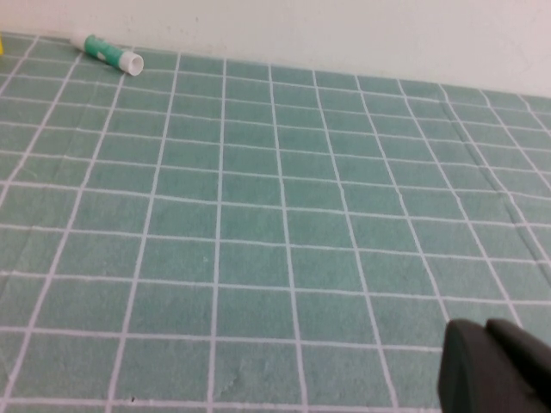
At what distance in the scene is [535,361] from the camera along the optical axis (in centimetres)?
9.3

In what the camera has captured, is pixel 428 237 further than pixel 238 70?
No

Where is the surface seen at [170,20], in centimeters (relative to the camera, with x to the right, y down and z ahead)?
(-10.7, -20.9, 56.7)

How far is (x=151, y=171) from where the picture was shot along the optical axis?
0.408 m

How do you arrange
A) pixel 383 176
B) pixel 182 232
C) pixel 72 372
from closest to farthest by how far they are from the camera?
1. pixel 72 372
2. pixel 182 232
3. pixel 383 176

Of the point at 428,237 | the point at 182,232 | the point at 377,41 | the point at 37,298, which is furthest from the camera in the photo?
the point at 377,41

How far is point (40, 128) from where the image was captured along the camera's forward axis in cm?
43.0

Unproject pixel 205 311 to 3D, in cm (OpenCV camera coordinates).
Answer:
(-3.8, 5.9, 31.1)

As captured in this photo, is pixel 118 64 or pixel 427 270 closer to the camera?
pixel 427 270

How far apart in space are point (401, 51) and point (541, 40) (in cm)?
16.1

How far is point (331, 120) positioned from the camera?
518mm

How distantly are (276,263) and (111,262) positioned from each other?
0.351 feet

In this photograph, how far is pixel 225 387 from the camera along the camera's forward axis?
0.276 metres

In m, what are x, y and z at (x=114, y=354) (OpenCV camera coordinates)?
(-0.082, 0.076, 0.280)

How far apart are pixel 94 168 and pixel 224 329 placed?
0.177 meters

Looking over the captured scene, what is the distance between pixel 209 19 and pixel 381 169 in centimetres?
26.0

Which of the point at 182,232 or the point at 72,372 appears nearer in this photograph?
the point at 72,372

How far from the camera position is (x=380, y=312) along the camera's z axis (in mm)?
334

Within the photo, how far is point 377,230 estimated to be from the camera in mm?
397

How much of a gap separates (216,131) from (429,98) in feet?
0.866

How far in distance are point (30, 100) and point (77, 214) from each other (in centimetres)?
16.4

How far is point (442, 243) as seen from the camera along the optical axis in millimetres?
399

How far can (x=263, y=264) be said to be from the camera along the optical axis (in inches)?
13.73
